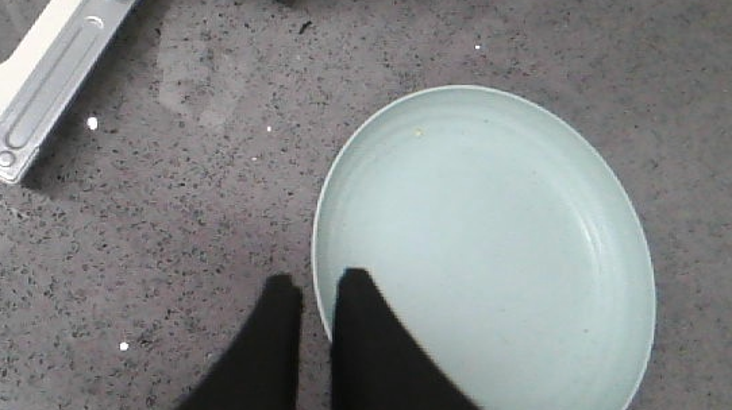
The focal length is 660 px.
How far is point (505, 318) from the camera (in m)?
0.367
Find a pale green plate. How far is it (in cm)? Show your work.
Position in the image: (490, 224)
Edges: (334, 164), (650, 343)
Apparent span = sqrt((650 - 334)**2 + (343 - 164)**2) = 363 px
Real span ~ 19.9 cm
Depth = focal length * real span / apparent span = 660 * 19.9 / 363 = 36.2 cm
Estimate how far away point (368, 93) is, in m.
0.391
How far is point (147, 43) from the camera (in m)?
0.361
